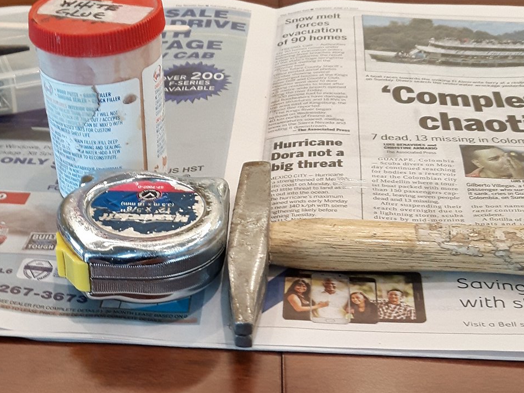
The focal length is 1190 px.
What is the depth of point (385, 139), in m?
0.688
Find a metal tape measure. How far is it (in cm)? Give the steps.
Pixel: (142, 235)
Edge pixels: (56, 244), (225, 226)
Apparent size = sqrt((225 - 56)^2 + (244 - 226)^2) = 170 px
True size: about 8.3 cm
Depth = focal length * true size / apparent size = 1190 * 8.3 / 170 = 58.1 cm
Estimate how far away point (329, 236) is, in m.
0.604
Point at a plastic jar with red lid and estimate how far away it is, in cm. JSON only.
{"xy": [102, 79], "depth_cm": 59.0}
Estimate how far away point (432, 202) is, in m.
0.638
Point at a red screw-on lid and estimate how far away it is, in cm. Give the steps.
Pixel: (96, 20)
Edge pixels: (30, 26), (165, 14)
Apparent size = sqrt((165 - 30)^2 + (26 - 14)^2) = 136 px
True size: about 6.6 cm
Depth = focal length * true size / apparent size = 1190 * 6.6 / 136 = 57.8 cm
